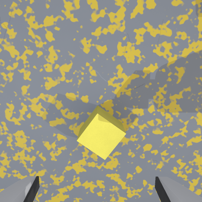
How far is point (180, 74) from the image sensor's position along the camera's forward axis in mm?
207

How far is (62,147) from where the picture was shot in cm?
22.2

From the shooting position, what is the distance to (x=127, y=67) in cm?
20.5

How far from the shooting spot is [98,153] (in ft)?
0.61

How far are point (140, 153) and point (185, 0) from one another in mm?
170

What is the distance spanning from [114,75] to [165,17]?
7.9 centimetres

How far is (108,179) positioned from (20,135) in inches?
4.65

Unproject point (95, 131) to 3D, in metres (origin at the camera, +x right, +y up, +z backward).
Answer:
(-0.005, -0.029, -0.182)

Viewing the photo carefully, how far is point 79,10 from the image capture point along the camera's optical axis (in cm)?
19.2

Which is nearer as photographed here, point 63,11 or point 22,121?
point 63,11

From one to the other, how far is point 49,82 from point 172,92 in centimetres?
13.6

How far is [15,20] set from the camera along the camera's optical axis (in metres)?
0.19

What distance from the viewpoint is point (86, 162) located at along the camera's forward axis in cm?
22.7

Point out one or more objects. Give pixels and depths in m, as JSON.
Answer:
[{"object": "block", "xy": [101, 132], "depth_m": 0.183}]

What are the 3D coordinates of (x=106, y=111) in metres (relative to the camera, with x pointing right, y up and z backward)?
(0.006, -0.012, -0.214)

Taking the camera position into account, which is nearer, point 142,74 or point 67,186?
point 142,74

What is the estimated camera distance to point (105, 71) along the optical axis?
0.673ft
